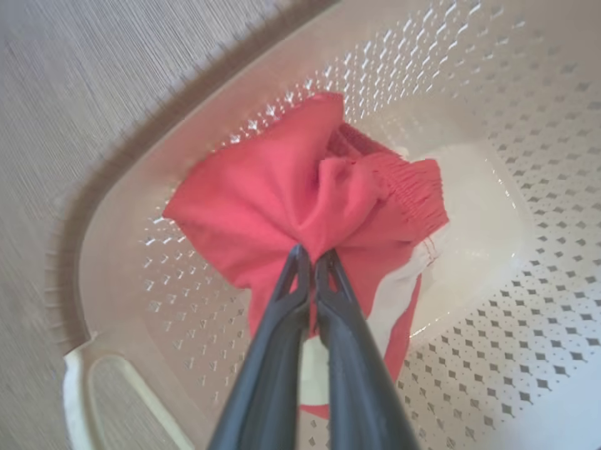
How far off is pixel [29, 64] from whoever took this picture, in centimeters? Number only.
30.7
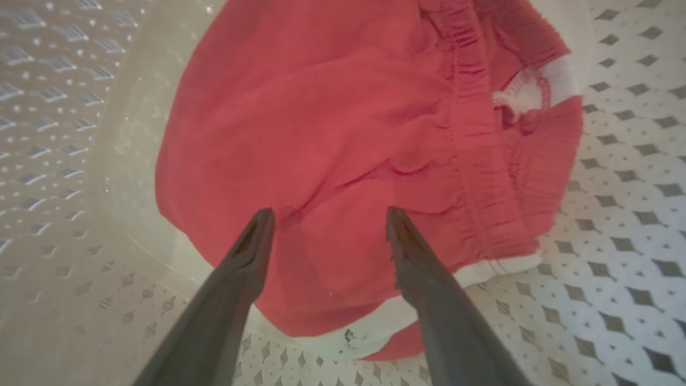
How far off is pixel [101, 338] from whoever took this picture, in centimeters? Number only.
13.6
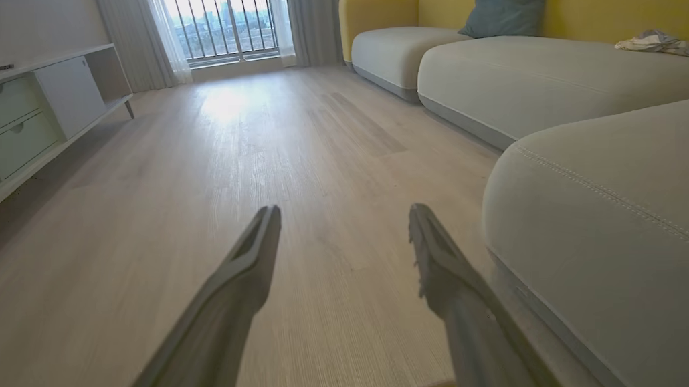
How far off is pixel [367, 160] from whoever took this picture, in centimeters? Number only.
133.7
